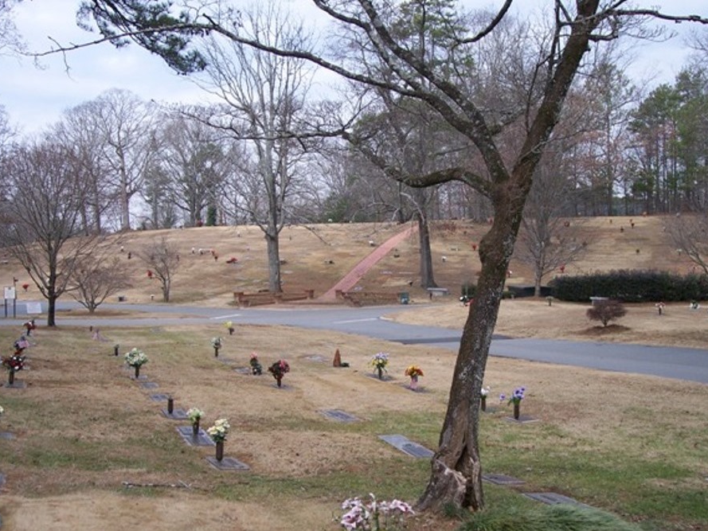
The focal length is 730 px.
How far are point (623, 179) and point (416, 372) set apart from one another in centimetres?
5184

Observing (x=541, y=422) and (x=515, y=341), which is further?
(x=515, y=341)

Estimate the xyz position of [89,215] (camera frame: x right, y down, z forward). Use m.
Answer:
(-10.99, -2.09, 30.50)

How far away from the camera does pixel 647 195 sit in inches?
2523

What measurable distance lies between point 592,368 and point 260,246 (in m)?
45.5

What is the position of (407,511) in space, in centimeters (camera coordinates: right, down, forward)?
(33, 152, 455)

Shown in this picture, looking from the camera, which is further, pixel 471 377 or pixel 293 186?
pixel 293 186

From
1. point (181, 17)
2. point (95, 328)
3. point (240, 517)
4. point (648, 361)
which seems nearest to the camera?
point (240, 517)

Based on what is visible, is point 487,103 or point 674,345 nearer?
point 487,103

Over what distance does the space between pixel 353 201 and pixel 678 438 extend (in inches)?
1518

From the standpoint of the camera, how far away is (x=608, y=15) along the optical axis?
593 cm

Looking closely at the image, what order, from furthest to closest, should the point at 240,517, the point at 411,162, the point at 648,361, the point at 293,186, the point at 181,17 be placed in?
the point at 293,186
the point at 411,162
the point at 648,361
the point at 181,17
the point at 240,517

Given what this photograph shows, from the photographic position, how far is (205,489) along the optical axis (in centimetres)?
684

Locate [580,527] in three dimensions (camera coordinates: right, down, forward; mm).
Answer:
(1015, 1171, 3291)

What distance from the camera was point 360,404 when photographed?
12.4 meters

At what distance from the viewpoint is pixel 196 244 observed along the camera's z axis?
6177cm

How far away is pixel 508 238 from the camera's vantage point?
5.94m

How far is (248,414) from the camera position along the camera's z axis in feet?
36.7

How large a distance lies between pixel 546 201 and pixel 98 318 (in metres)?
20.0

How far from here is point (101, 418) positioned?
9995mm

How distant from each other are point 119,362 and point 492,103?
958cm

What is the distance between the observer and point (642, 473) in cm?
797

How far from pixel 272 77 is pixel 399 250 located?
64.2 feet
